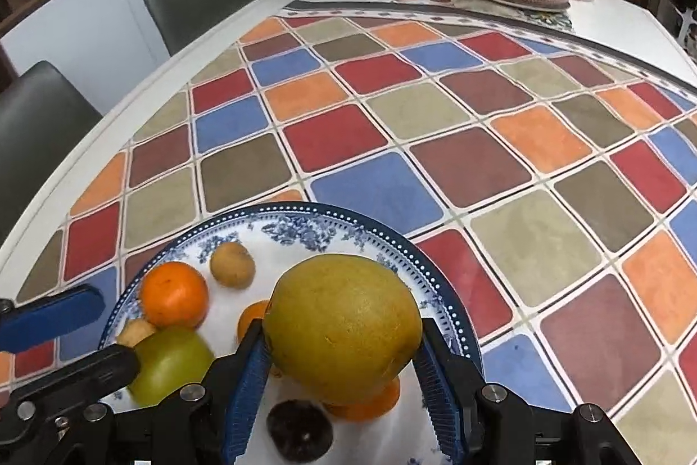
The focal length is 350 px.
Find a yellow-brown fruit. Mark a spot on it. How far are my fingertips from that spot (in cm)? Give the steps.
Where the fingertips would meet: at (345, 329), depth ≈ 12.9 cm
Yellow-brown fruit: at (343, 329), depth ≈ 9.1 cm
Forward = object depth - fingertip depth = 9.1 - 12.9 = -3.8 cm
Right of the fingertips ≈ -0.1 cm
Down from the fingertips ≈ -1.1 cm
Straight-line distance = sqrt(forward^2 + right^2 + down^2) = sqrt((-3.8)^2 + (-0.1)^2 + (-1.1)^2) = 4.0 cm
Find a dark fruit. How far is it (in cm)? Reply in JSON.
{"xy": [300, 430], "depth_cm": 12.7}
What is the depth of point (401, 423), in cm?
13.9
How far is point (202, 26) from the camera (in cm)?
60.3
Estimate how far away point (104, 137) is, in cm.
34.0
